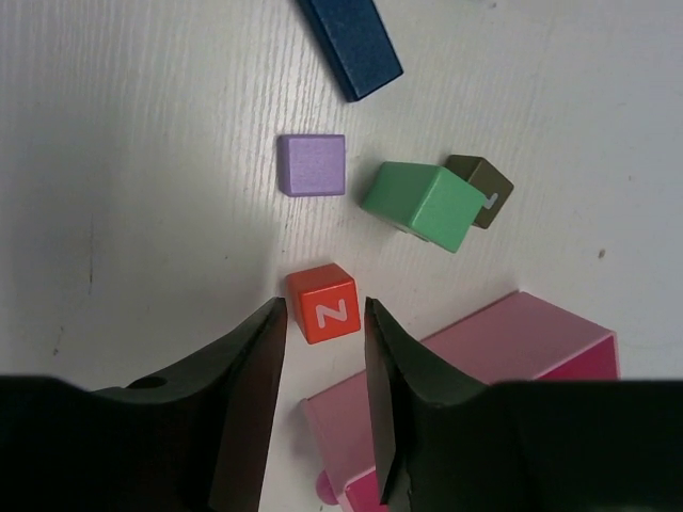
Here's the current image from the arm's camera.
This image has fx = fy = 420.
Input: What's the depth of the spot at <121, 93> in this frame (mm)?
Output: approx. 183 mm
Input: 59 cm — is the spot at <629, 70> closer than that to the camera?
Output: yep
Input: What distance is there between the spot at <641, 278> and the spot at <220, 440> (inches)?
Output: approx. 14 in
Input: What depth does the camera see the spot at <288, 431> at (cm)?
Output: approx. 26 cm
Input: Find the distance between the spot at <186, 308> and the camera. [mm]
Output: approx. 217 mm
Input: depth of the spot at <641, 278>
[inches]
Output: approx. 13 in
